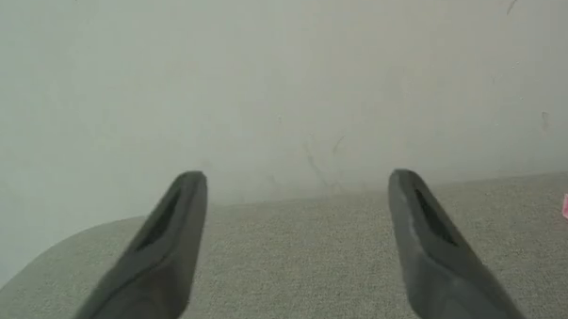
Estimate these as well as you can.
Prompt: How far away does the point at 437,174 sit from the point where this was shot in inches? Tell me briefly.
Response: Roughly 20.9 inches.

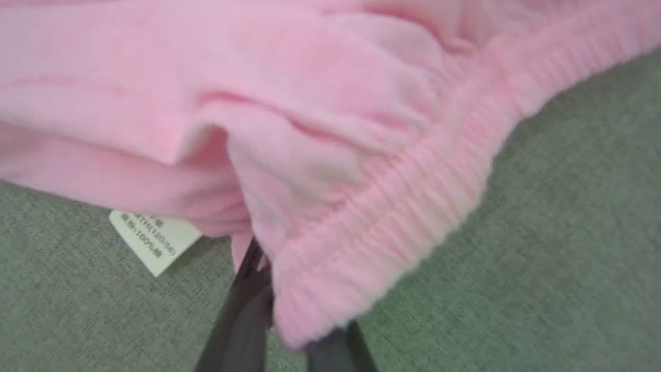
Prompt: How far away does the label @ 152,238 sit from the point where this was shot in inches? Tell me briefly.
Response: Roughly 4.2 inches.

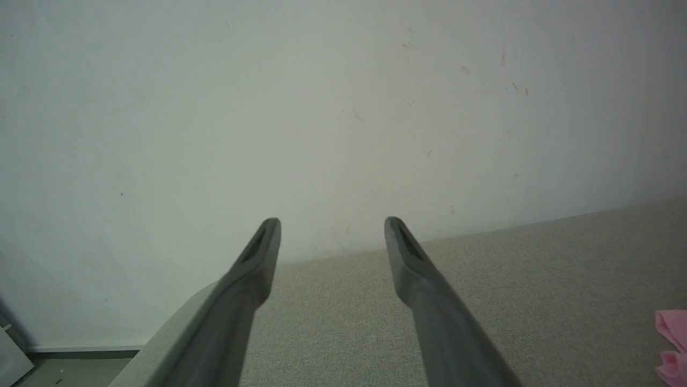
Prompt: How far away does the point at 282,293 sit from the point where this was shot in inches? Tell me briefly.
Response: Roughly 16.3 inches.

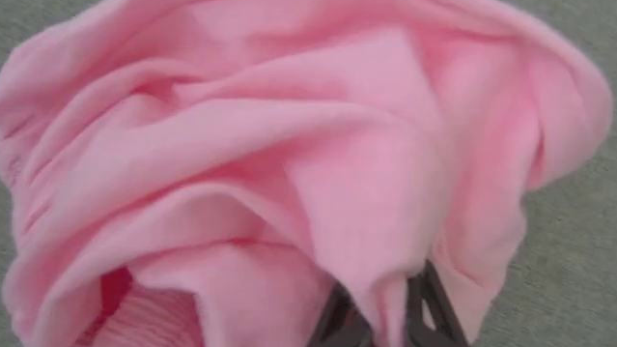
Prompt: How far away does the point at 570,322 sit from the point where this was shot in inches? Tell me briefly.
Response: Roughly 7.1 inches.

